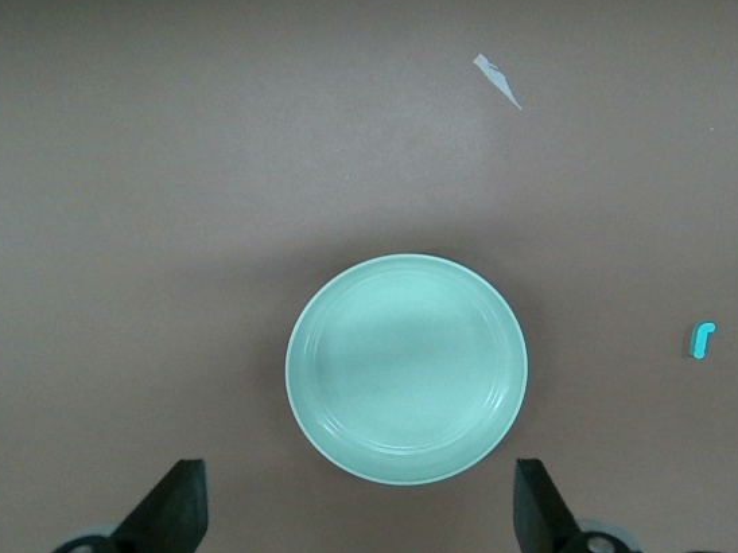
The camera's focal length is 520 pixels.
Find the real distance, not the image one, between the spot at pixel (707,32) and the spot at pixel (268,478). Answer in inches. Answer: They're about 20.7 inches apart.
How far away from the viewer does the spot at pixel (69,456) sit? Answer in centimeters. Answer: It's roughly 47.2 centimeters from the lens.
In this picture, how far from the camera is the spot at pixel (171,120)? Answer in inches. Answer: It's roughly 16.6 inches from the lens.
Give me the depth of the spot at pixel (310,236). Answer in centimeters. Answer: Close to 43.4 centimeters.
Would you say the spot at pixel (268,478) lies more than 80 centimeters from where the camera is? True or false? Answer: False.
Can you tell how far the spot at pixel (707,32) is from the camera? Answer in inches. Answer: Depth: 15.7 inches.
